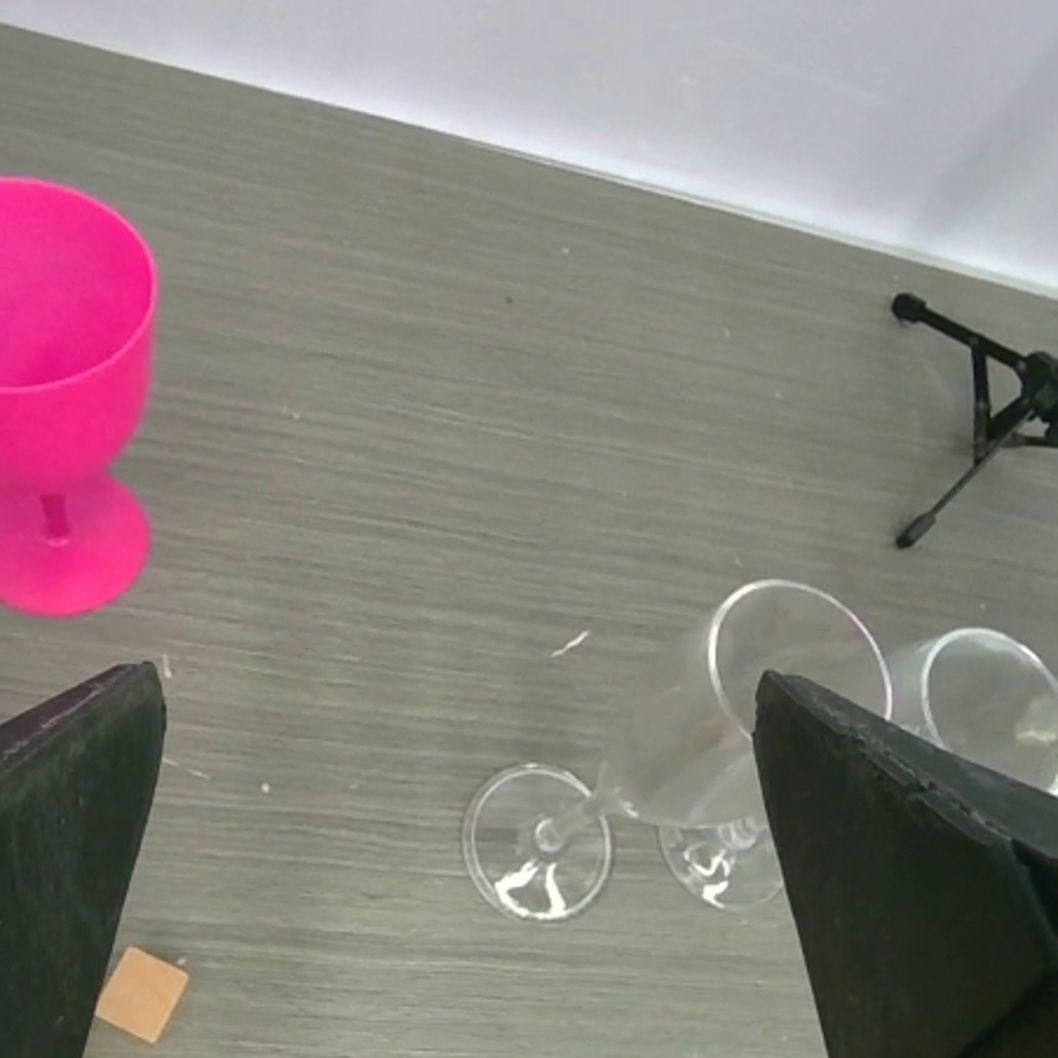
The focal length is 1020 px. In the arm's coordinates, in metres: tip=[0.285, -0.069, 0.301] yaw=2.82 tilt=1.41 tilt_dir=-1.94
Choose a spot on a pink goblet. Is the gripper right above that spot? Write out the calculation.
Pink goblet: pixel (8, 268)
Going straight down, the gripper lands at: (257, 974)
Offset right in the image ≈ -0.119 m
Offset up in the image ≈ 0.198 m
Image right, in the arm's axes = (cos(yaw), sin(yaw)) = (cos(2.82), sin(2.82)) = (-0.949, 0.316)
Image up, in the arm's axes = (-sin(yaw), cos(yaw)) = (-0.316, -0.949)
Move = offset right · image right + offset up · image up = -0.119 · (-0.949, 0.316) + 0.198 · (-0.316, -0.949) = (0.050, -0.226) m
Target = tip + move = (0.285, -0.069) + (0.050, -0.226) = (0.335, -0.295) m
Distance to move = √(0.050² + (-0.226)²) = 0.231 m
Lined up (within 0.02 m)? 0.231 ≥ 0.02, so no
